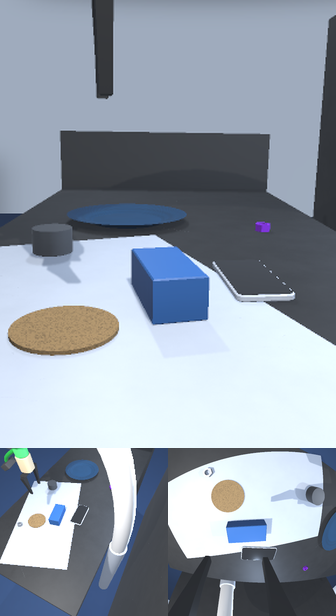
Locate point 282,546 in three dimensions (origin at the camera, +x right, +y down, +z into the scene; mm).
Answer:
(128, 61, 401)

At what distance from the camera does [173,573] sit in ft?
5.136

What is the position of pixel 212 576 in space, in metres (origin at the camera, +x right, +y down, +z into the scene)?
(-0.210, 0.240, 0.471)

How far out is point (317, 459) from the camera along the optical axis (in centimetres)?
23.2

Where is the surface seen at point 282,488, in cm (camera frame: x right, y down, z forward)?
(9.5, -13.4, 28.5)

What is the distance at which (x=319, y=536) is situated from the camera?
396mm

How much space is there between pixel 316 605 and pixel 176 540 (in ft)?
3.472

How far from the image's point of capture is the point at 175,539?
13.37 inches

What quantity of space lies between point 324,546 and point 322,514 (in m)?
0.173

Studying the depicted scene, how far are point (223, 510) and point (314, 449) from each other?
4.280ft

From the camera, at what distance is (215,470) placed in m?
0.240

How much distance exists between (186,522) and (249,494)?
0.802 ft

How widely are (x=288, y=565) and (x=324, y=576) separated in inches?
18.30

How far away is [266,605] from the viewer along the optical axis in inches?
21.52

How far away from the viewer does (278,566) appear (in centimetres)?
46.2

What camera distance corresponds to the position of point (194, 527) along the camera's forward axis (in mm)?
322

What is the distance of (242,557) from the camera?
1.314 feet
